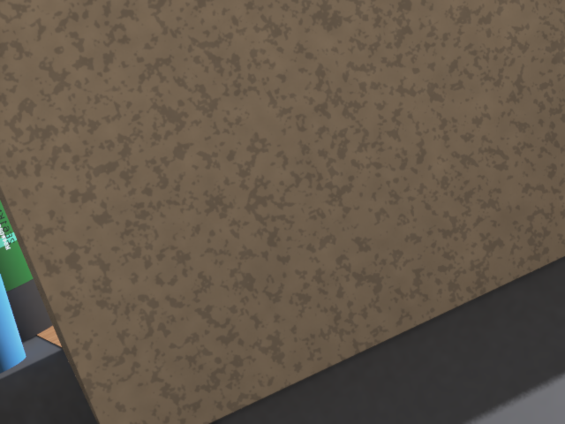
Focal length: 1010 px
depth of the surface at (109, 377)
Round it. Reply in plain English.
The depth is 0.40 meters.
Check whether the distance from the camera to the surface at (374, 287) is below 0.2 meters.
no
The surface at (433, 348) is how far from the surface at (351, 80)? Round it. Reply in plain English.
Roughly 0.12 meters in a straight line.
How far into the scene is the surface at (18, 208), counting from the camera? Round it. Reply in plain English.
I'd say 0.39 meters.
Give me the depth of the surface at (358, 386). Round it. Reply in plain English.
The surface at (358, 386) sits about 0.39 meters away.
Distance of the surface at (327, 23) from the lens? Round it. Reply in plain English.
Depth: 0.42 meters.
